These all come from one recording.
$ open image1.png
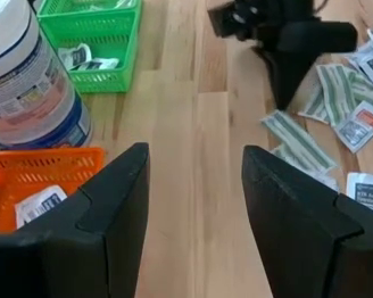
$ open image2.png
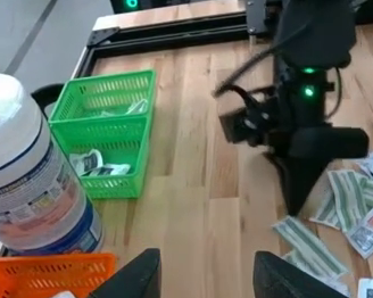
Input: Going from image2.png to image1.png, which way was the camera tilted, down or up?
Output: down
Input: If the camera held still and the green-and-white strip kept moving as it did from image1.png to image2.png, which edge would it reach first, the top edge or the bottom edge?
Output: the bottom edge
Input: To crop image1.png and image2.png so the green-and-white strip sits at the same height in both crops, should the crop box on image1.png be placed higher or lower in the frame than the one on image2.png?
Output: higher
